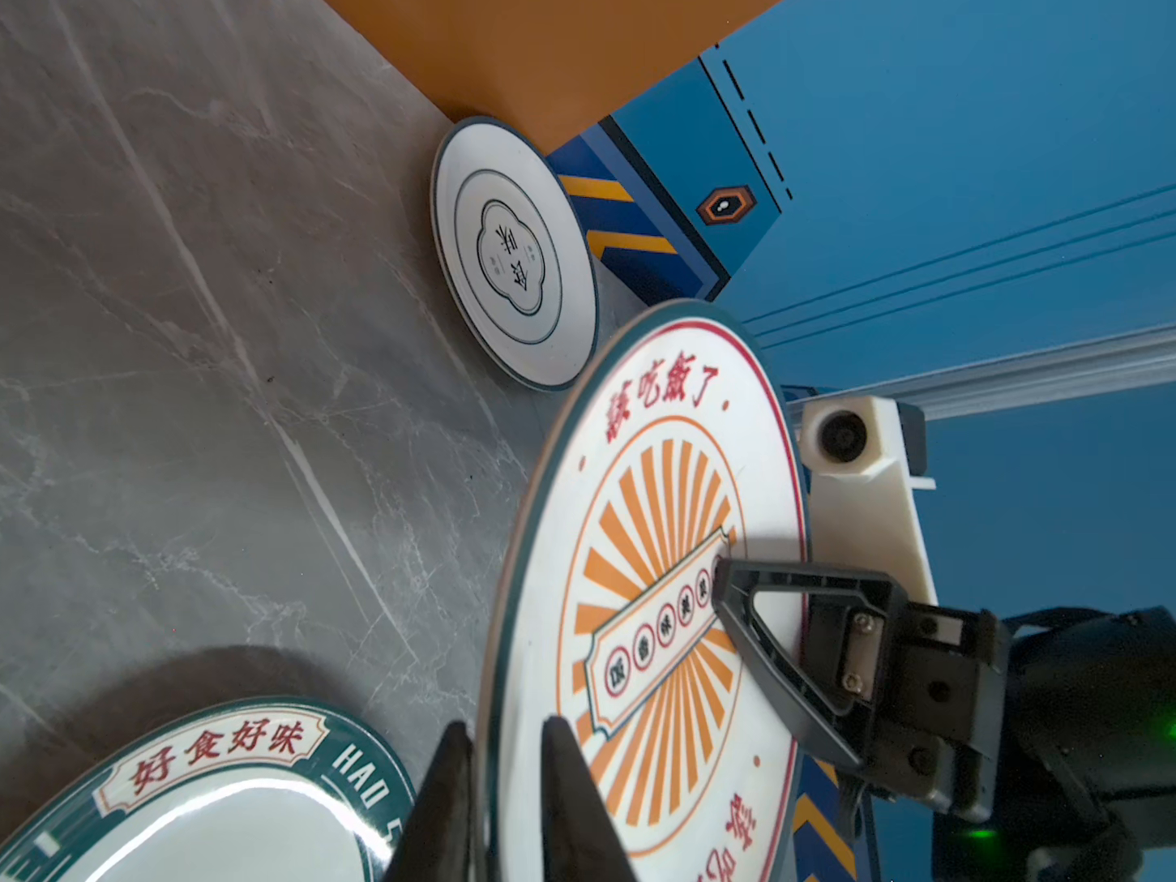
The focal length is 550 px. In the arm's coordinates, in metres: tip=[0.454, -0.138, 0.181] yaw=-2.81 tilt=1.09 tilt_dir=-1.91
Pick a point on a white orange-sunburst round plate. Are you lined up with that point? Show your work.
White orange-sunburst round plate: at (665, 477)
Going straight down, the gripper lands at: (163, 682)
Gap right in the picture ≈ 0.064 m
Gap up in the picture ≈ 0.056 m
Picture right, in the arm's axes = (cos(yaw), sin(yaw)) = (cos(-2.81), sin(-2.81)) = (-0.946, -0.326)
Picture up, in the arm's axes = (-sin(yaw), cos(yaw)) = (0.326, -0.946)
Move = gap right × picture right + gap up × picture up = 0.064 × (-0.946, -0.326) + 0.056 × (0.326, -0.946) = (-0.042, -0.074) m
Target = tip + move = (0.454, -0.138) + (-0.042, -0.074) = (0.412, -0.212) m
Distance to move = √((-0.042)² + (-0.074)²) = 0.085 m
Lined up (within 0.02 m)? 0.085 ≥ 0.02, so no
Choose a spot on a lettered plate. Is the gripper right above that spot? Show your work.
Lettered plate: at (233, 828)
Going straight down, the gripper lands at: (163, 682)
Gap right in the picture ≈ 0.029 m
Gap up in the picture ≈ -0.048 m
Picture right, in the arm's axes = (cos(yaw), sin(yaw)) = (cos(-2.81), sin(-2.81)) = (-0.946, -0.326)
Picture up, in the arm's axes = (-sin(yaw), cos(yaw)) = (0.326, -0.946)
Move = gap right × picture right + gap up × picture up = 0.029 × (-0.946, -0.326) + (-0.048) × (0.326, -0.946) = (-0.043, 0.036) m
Target = tip + move = (0.454, -0.138) + (-0.043, 0.036) = (0.411, -0.102) m
Distance to move = √((-0.043)² + 0.036²) = 0.056 m
Lined up (within 0.02 m)? 0.056 ≥ 0.02, so no
